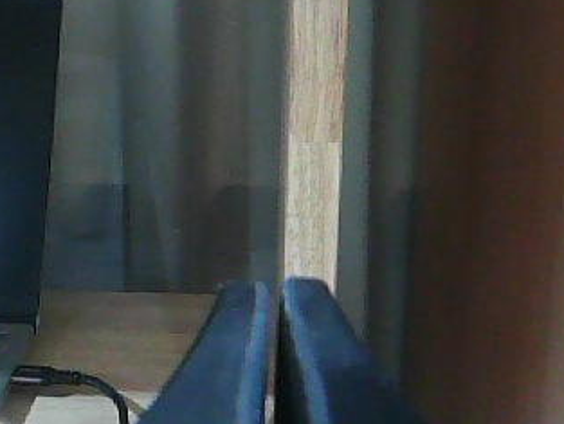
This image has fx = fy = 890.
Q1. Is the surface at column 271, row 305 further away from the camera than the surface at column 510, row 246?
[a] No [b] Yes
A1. [a] No

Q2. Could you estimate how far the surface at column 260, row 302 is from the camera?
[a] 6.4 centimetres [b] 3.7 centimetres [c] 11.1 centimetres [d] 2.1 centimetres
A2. [c] 11.1 centimetres

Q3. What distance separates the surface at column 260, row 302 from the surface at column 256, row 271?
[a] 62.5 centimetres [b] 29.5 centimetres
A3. [a] 62.5 centimetres

